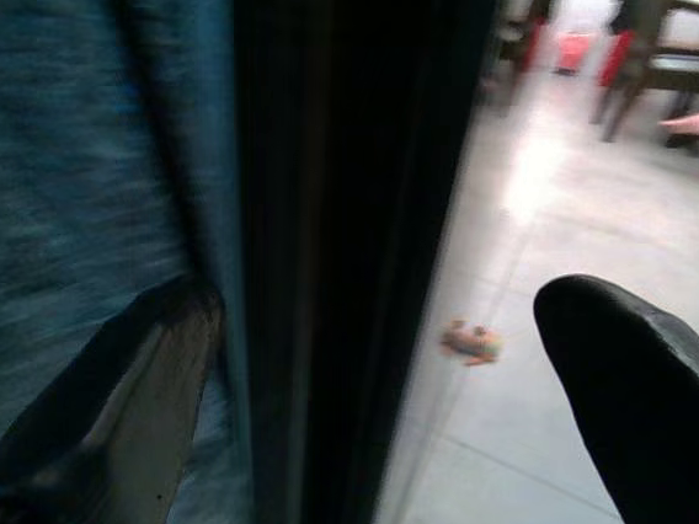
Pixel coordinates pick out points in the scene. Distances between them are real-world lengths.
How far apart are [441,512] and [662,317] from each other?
0.920m

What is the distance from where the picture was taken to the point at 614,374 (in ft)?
0.261

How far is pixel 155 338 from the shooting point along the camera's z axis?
2.73 inches

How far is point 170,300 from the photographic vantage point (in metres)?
0.086

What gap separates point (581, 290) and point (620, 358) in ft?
0.053

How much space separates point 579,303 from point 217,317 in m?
0.069

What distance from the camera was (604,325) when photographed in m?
0.081

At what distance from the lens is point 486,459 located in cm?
91.8

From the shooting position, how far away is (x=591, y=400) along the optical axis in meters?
0.087

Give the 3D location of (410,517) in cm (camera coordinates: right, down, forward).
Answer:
(10.7, 44.9, 87.2)

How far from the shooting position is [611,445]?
0.267 feet

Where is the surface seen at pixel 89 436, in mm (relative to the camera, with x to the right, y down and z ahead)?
(-31, 21, 59)

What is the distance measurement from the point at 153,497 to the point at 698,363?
0.078 meters

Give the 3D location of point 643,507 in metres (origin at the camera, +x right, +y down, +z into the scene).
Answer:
(0.044, 0.036, 0.074)

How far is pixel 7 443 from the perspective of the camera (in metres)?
0.066

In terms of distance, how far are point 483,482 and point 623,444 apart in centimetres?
92.6

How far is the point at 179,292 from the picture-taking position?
3.59 inches

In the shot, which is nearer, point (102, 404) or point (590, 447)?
point (102, 404)

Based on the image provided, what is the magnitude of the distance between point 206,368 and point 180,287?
0.054 feet
